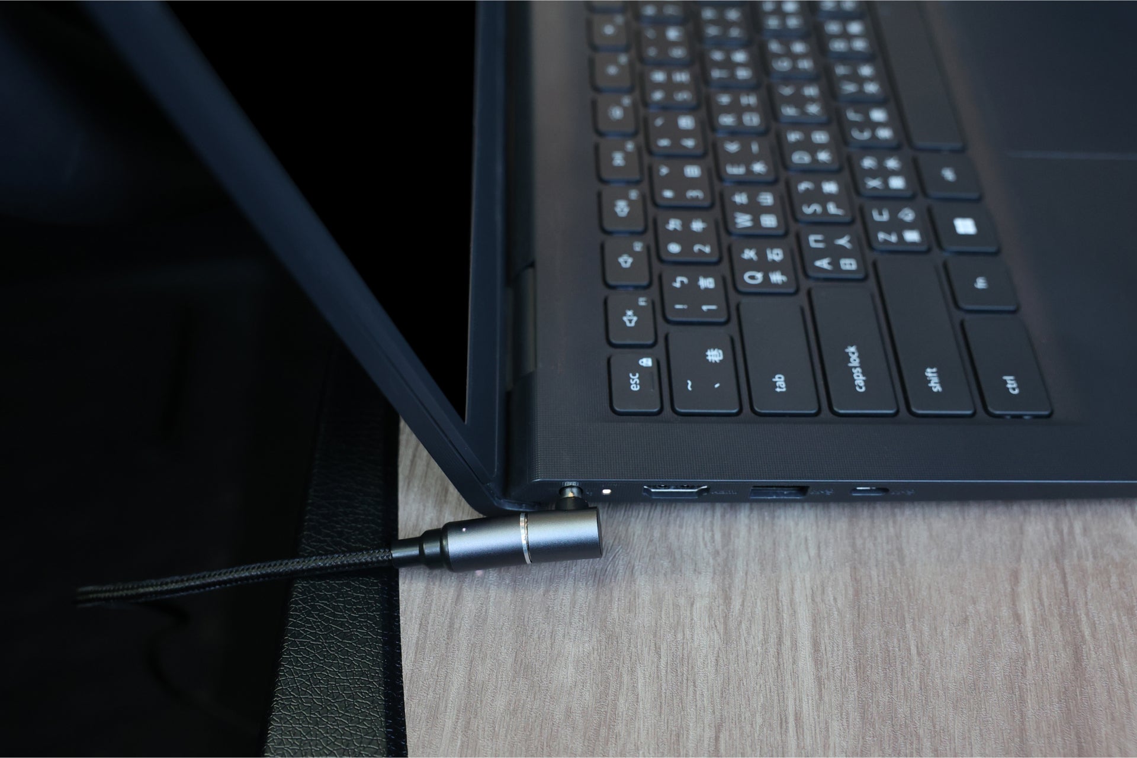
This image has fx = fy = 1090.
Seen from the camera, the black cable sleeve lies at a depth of twenty-four centimetres.
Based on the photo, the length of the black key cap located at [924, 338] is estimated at four centimetres.
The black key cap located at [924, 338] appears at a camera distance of twenty-six centimetres.
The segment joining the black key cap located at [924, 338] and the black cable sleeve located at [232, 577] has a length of seventeen centimetres.
